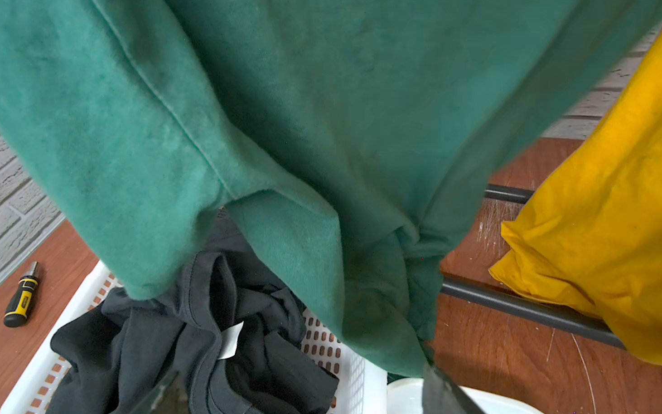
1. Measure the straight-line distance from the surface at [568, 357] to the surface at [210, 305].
approximately 37.7 centimeters
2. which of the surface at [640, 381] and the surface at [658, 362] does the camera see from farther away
the surface at [640, 381]
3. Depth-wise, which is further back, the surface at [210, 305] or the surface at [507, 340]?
the surface at [507, 340]
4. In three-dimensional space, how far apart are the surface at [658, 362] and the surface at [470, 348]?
approximately 14.3 centimeters
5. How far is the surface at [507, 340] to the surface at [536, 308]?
approximately 4.6 centimeters
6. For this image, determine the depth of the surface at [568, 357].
approximately 33.7 centimeters
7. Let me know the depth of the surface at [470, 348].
approximately 35.1 centimeters
